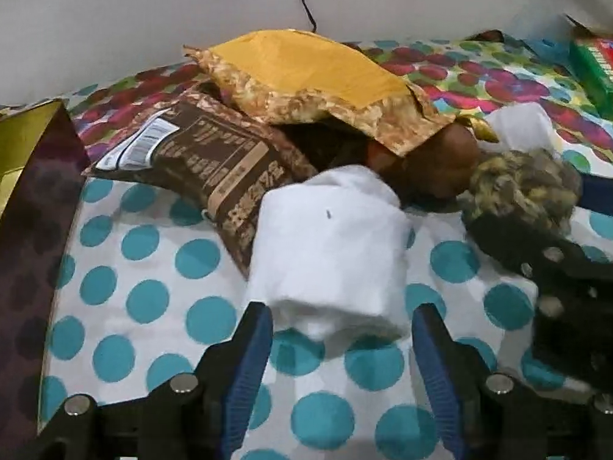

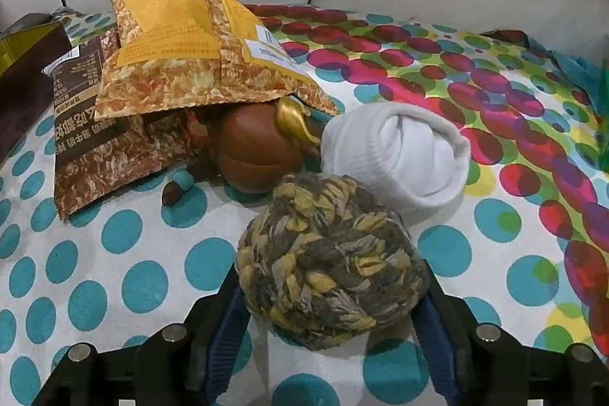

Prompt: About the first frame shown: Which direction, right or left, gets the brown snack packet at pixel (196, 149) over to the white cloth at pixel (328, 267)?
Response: Right

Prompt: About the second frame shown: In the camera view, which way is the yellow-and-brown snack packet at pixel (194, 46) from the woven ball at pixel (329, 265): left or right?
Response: Left

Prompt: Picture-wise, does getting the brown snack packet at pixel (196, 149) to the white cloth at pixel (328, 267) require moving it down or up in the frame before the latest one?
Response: Down

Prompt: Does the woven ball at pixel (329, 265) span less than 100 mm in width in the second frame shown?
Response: Yes

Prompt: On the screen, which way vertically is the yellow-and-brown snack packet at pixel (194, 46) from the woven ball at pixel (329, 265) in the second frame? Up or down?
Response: Up

